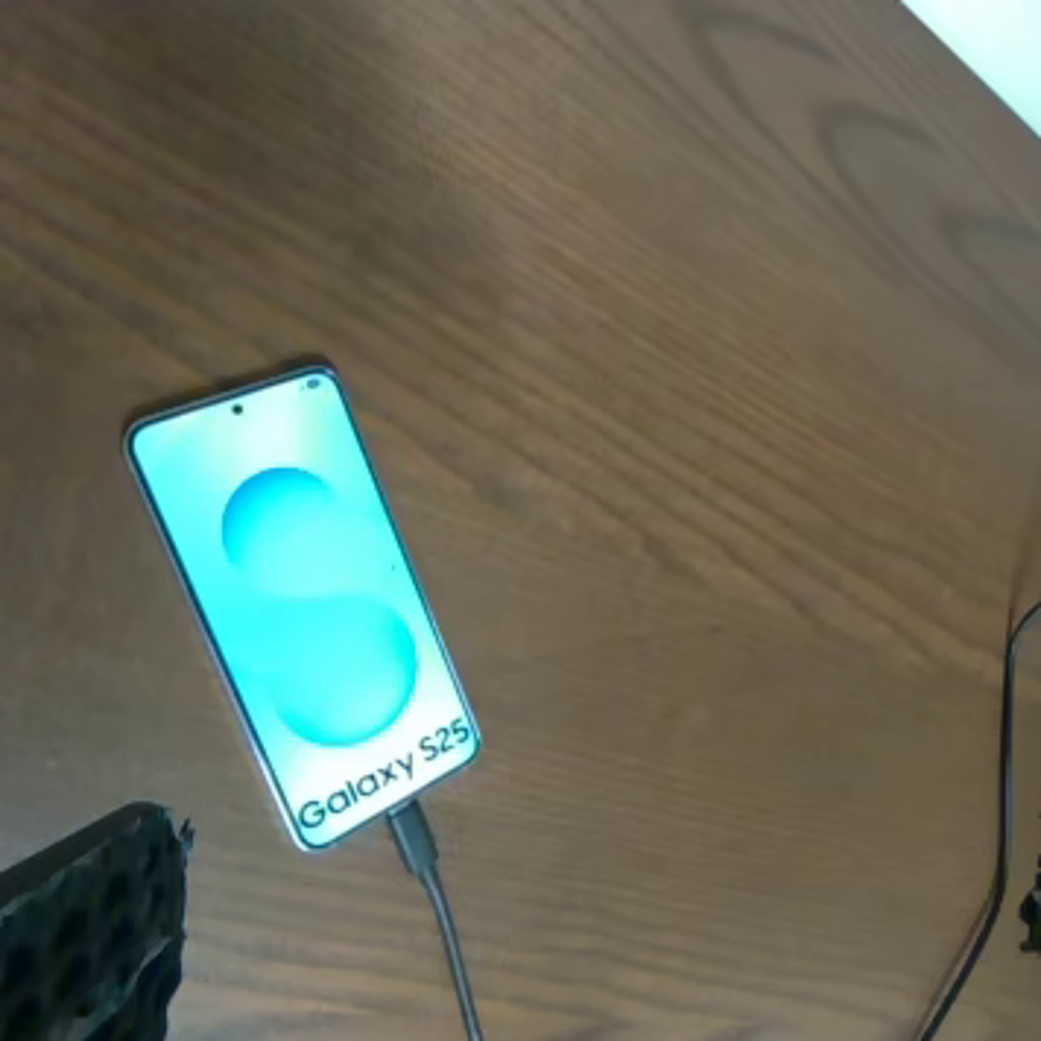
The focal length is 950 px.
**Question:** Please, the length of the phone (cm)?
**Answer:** 14.3

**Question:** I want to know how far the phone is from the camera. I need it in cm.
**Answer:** 29.6

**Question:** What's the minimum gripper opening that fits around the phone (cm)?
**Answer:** 6.7

